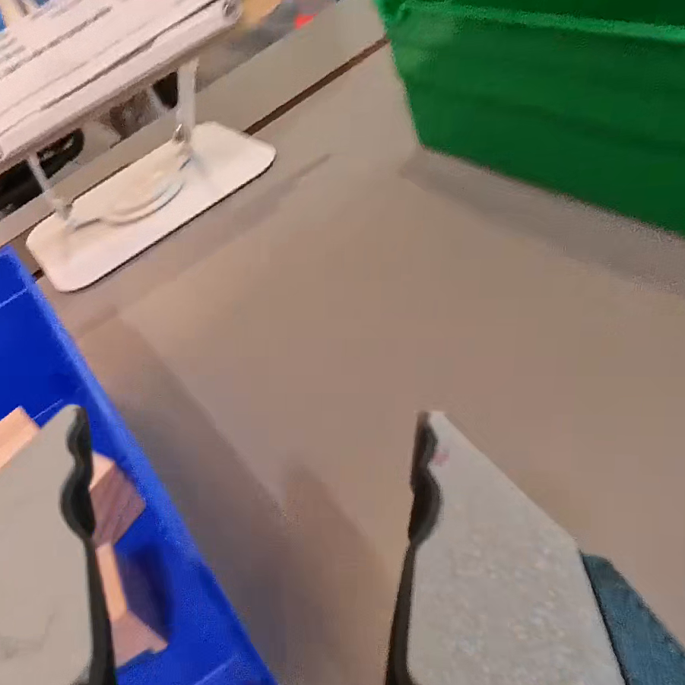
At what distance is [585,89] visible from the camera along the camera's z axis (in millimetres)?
363

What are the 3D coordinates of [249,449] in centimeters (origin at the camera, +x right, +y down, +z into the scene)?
(-5.3, 6.2, 32.8)

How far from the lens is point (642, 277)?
35.5 cm

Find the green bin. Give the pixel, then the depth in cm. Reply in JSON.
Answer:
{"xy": [670, 66], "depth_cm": 31.8}

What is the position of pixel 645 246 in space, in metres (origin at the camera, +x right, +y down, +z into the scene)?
(0.157, -0.043, 0.372)

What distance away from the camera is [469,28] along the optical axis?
1.317 ft

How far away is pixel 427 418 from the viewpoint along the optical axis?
129 millimetres

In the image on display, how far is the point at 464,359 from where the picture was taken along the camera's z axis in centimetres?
34.2

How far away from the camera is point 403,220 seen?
0.454 meters

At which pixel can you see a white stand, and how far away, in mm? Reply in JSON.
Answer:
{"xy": [149, 201], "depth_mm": 569}

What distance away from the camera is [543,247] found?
1.295 ft

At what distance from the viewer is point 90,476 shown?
117 mm
